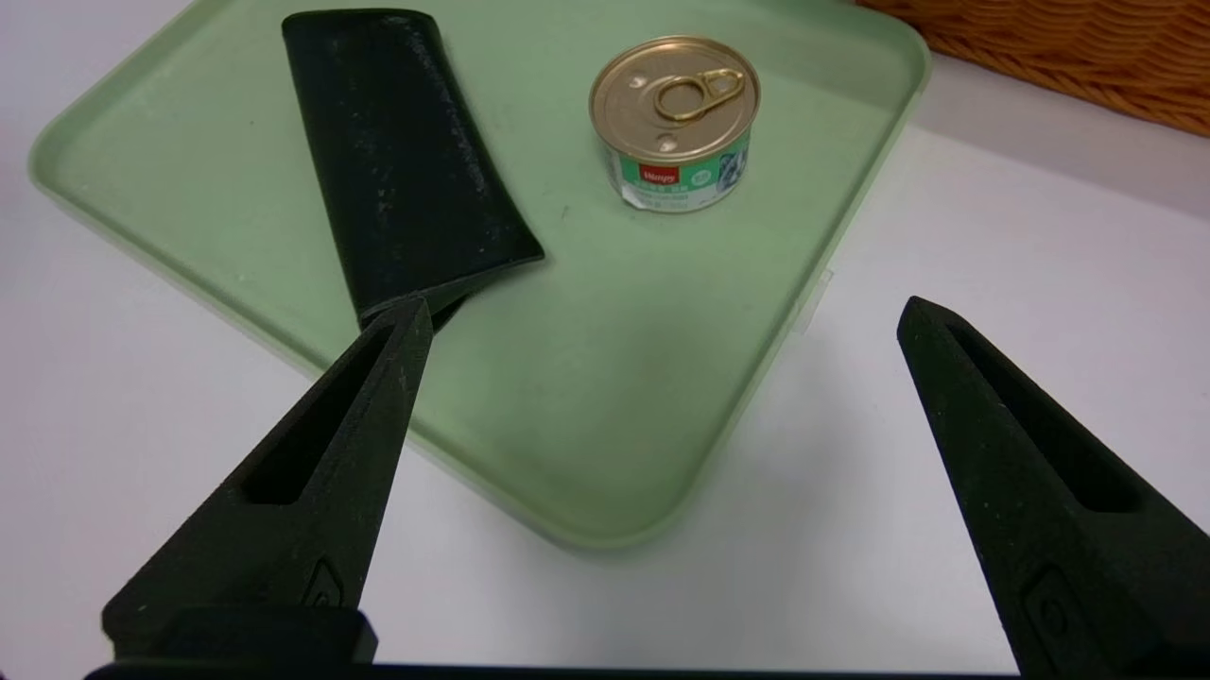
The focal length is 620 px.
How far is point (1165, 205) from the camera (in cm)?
23.4
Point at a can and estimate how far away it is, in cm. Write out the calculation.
Pixel: (674, 100)
Endpoints: (593, 124), (751, 124)
Span in pixels = 751 − 593 = 158 px
Real span ≈ 6.0 cm
Depth = focal length × real span ÷ span in pixels = 620 × 6.0 ÷ 158 = 23.5 cm
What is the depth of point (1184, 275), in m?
0.221
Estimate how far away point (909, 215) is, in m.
0.246
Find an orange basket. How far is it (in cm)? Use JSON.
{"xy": [1115, 53], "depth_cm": 23.2}
